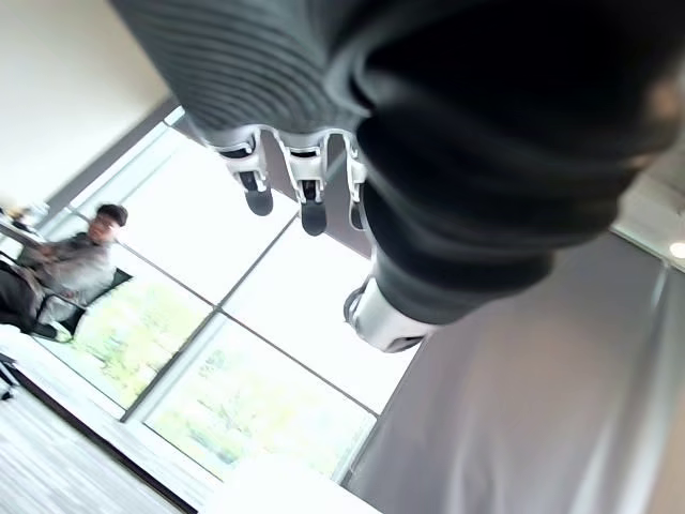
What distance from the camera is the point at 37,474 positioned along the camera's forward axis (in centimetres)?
120.2

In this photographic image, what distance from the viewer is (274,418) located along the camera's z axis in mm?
2093

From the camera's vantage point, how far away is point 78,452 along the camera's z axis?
147.1cm

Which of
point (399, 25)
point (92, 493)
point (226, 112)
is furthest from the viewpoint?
point (92, 493)

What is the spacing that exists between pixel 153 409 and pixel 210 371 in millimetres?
407

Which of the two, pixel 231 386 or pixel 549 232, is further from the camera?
pixel 231 386

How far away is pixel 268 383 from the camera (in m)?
2.13

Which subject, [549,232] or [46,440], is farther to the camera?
[46,440]

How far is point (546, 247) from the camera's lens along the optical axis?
0.216ft

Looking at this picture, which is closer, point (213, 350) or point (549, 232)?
point (549, 232)

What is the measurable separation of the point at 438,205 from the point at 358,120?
24 millimetres

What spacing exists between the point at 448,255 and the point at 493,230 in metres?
0.01

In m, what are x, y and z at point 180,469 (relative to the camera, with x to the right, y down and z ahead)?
(-0.935, 1.101, 1.781)

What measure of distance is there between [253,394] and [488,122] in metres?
2.33

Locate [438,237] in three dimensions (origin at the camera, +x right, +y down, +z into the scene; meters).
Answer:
(0.020, -0.007, 0.072)

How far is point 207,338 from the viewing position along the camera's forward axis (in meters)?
2.14

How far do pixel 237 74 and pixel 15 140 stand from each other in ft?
8.46

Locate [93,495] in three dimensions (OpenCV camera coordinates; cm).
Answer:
(-102.4, 90.0, 127.7)

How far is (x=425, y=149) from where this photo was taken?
0.186 feet

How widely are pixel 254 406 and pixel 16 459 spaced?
112.4cm

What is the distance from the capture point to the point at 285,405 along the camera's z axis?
6.915ft

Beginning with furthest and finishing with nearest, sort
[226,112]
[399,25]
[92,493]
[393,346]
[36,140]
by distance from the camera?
[36,140]
[92,493]
[393,346]
[226,112]
[399,25]

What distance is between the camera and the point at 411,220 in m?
0.07
